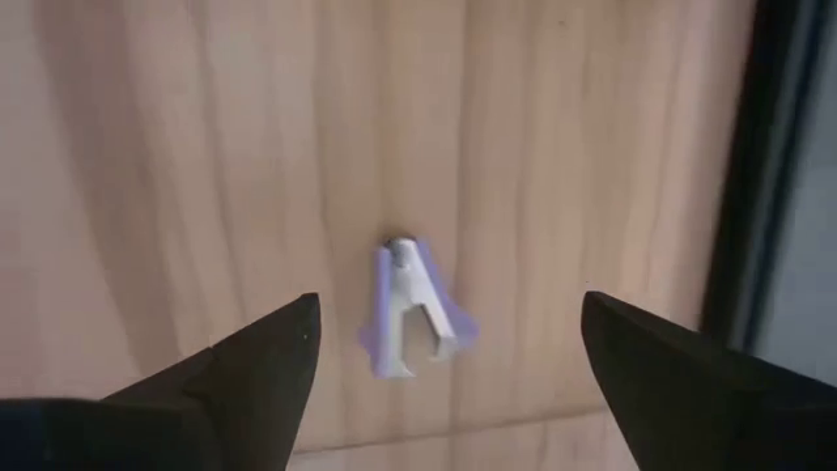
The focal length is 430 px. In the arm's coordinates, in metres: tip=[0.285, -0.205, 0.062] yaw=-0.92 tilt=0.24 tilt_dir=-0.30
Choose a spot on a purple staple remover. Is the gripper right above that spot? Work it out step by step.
Purple staple remover: at (411, 287)
Where the gripper would land: (410, 250)
Error right in the image: about 0.000 m
Error up in the image: about -0.015 m
Image right, in the arm's axes = (cos(yaw), sin(yaw)) = (cos(-0.92), sin(-0.92)) = (0.606, -0.796)
Image up, in the arm's axes = (-sin(yaw), cos(yaw)) = (0.796, 0.606)
Move = error right * image right + error up * image up = 0.000 * (0.606, -0.796) + (-0.015) * (0.796, 0.606) = (-0.012, -0.009) m
Goal = tip + move = (0.285, -0.205) + (-0.012, -0.009) = (0.273, -0.214) m
Length of the move = sqrt((-0.012)^2 + (-0.009)^2) = 0.015 m
Lined up (within 0.02 m)? 0.015 < 0.02, so yes
